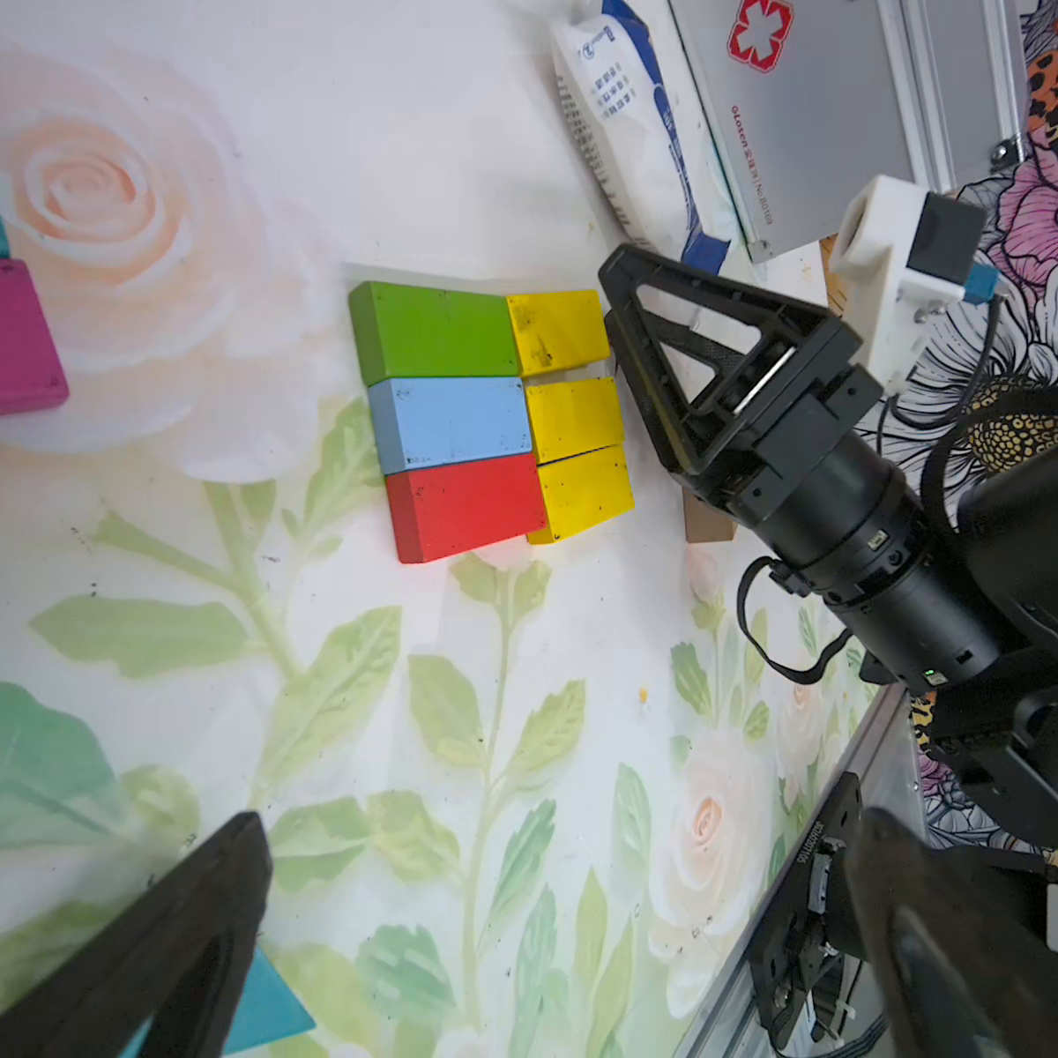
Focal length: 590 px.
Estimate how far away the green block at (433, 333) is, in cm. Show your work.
Real span ≈ 2.9 cm
Endpoints: (431, 289), (436, 377)
Span in pixels = √((436 − 431)² + (377 − 289)²) = 88 px
Depth = focal length × real span / span in pixels = 590 × 2.9 / 88 = 19.4 cm
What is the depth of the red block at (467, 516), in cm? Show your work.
Real span ≈ 2.9 cm
Endpoints: (459, 463), (473, 547)
Span in pixels = √((473 − 459)² + (547 − 463)²) = 85 px
Depth = focal length × real span / span in pixels = 590 × 2.9 / 85 = 20.1 cm
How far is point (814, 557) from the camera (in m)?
0.242
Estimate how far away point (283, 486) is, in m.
0.181
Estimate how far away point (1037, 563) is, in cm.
20.0
